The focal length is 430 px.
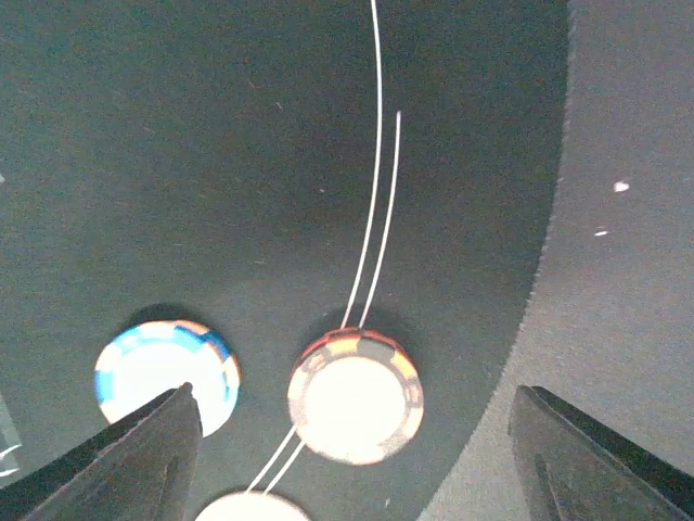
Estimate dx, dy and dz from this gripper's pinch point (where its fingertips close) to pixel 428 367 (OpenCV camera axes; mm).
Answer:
(24, 0, 37)

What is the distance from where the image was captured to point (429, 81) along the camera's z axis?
11.7 cm

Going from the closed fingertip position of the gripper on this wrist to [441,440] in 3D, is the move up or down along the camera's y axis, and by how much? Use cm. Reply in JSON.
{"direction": "down", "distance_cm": 2.4}

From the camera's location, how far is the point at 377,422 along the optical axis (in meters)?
0.12

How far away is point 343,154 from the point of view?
12.1 centimetres

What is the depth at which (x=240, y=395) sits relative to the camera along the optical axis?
13.6 centimetres

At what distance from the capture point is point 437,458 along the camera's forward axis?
0.14 metres

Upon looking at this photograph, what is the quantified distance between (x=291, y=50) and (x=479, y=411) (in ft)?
0.40

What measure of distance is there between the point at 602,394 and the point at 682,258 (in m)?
0.05

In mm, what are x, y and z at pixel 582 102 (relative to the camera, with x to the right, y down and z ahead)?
(68, -45, 118)

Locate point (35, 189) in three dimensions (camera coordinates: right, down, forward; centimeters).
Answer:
(-9.2, -2.2, 12.6)

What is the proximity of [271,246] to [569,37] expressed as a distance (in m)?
0.10

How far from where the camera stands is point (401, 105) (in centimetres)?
11.9

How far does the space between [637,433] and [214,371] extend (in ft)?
0.45

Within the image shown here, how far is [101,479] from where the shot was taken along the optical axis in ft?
0.20

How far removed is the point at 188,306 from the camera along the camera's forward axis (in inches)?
5.16

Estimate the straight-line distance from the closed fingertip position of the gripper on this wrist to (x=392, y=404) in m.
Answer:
0.03

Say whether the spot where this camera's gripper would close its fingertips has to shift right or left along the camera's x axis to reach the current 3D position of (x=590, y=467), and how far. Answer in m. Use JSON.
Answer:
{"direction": "right", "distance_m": 0.035}

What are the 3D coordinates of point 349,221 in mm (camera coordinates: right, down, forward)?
(2, -12, 125)

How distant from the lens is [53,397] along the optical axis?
13.8 cm
